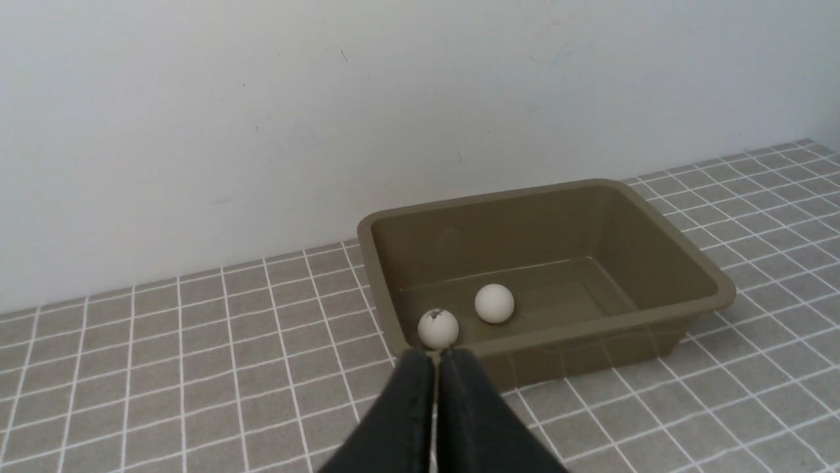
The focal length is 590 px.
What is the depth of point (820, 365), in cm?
56.6
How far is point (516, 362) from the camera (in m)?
0.50
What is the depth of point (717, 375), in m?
0.56
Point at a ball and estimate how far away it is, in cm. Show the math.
Position in the image: (494, 297)
Edge pixels: (474, 303), (514, 303)
Span in the image = 514 - 474 = 40 px
Physical span ≈ 4.0 cm
Distance = focal length · physical span / span in the image = 590 · 4.0 / 40 = 59.0 cm
